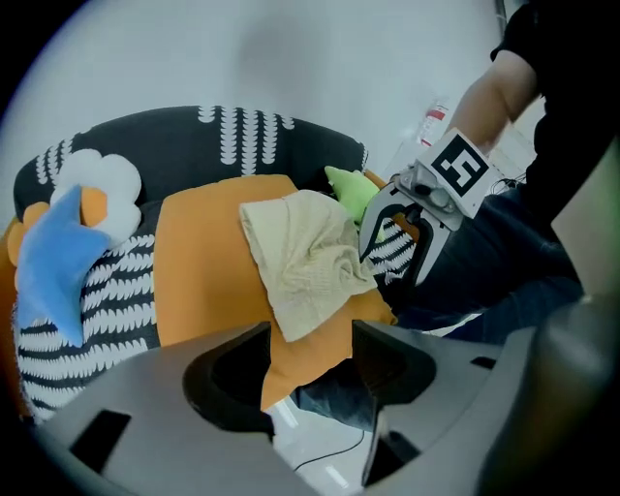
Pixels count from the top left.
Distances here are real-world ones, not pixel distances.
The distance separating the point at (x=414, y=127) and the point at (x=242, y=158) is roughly 113.3 centimetres.
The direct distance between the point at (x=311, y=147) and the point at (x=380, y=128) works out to 49.2 centimetres.
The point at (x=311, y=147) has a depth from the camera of 51.0 centimetres.
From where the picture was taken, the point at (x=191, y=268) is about 22.4 centimetres away.
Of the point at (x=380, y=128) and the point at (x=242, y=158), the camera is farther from the point at (x=380, y=128).
